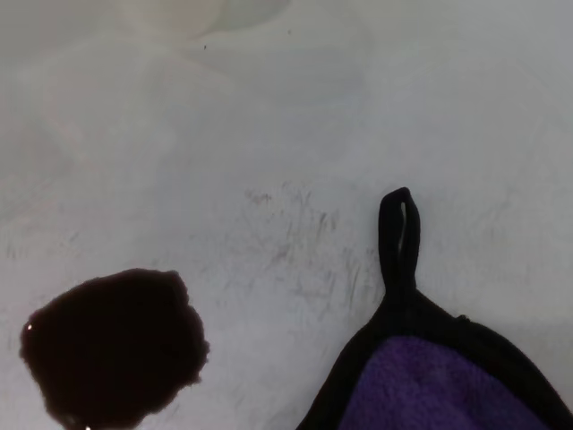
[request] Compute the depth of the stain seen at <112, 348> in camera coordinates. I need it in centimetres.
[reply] It's about 20.6 centimetres away.
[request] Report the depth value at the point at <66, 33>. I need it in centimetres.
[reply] Somewhere near 26.4 centimetres.
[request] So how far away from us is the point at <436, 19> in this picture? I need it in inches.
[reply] It's about 11.1 inches away.
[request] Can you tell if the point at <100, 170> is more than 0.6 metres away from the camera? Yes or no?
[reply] No
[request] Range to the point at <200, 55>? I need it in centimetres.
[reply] 26.3 centimetres, roughly.
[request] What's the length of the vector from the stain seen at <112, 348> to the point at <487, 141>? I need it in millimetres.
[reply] It's about 186 millimetres.
